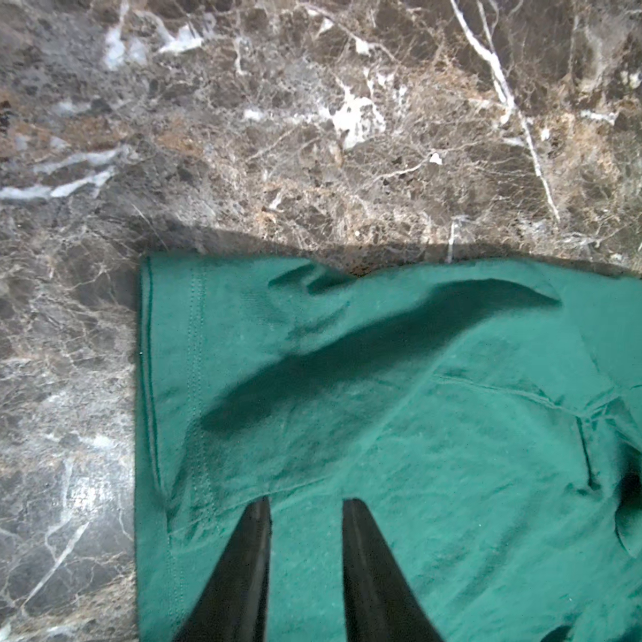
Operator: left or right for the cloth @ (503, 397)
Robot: right
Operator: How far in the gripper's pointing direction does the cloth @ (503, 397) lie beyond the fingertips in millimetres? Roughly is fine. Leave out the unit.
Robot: 156
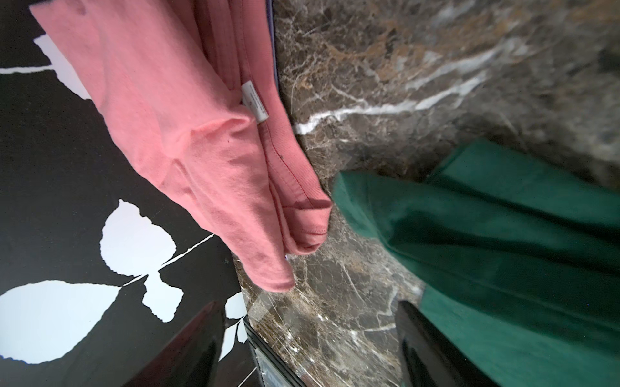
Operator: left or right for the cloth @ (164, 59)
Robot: left
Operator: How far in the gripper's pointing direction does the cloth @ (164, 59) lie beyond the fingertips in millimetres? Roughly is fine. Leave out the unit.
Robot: 67
